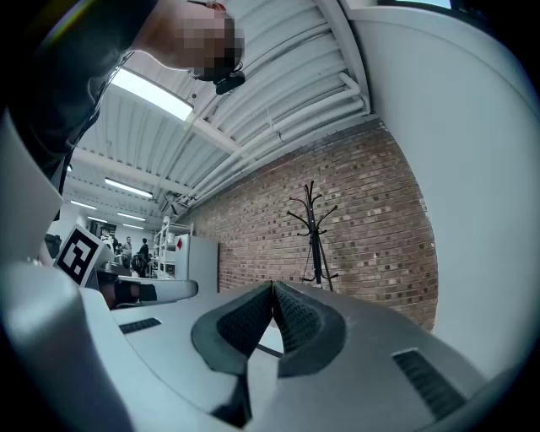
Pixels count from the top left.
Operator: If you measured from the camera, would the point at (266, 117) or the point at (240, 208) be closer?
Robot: the point at (266, 117)
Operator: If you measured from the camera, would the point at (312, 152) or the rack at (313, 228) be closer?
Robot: the rack at (313, 228)
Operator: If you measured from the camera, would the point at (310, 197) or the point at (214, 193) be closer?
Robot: the point at (310, 197)
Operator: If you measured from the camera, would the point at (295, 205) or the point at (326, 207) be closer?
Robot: the point at (326, 207)
